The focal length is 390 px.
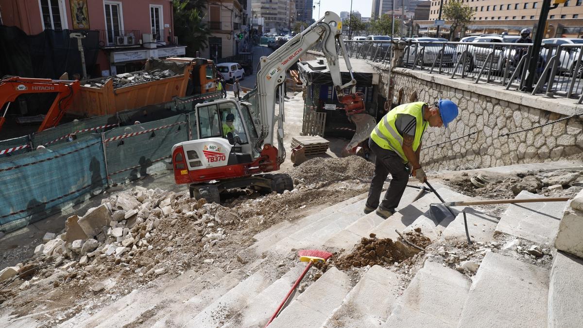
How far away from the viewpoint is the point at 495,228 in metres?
4.08

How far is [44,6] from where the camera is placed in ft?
64.7

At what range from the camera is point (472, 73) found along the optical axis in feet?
33.5

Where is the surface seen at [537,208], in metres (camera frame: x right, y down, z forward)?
(2.69, 0.49, 4.32)

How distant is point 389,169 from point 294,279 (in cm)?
225

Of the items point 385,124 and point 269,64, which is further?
point 269,64

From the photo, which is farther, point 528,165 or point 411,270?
point 528,165

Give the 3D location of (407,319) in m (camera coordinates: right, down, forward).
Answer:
(0.82, 1.10, 2.79)

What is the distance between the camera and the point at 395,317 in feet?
9.21

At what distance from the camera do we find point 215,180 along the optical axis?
9.03m

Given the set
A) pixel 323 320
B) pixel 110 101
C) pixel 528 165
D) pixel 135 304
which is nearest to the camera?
pixel 323 320

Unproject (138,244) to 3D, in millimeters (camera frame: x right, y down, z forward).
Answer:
(-2515, 1328, 6496)

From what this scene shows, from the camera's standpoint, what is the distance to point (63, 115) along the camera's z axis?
13906 mm

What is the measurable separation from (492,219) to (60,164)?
8.83 m

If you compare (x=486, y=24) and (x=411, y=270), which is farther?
(x=486, y=24)

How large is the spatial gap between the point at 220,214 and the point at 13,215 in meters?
4.67

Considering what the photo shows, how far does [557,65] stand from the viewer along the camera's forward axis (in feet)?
23.4

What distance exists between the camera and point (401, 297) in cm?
305

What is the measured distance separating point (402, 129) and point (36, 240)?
736 centimetres

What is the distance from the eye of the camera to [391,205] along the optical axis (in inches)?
217

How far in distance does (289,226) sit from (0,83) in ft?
29.6

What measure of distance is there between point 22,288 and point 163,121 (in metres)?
6.83

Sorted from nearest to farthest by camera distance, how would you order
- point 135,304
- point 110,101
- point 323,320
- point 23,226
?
point 323,320, point 135,304, point 23,226, point 110,101
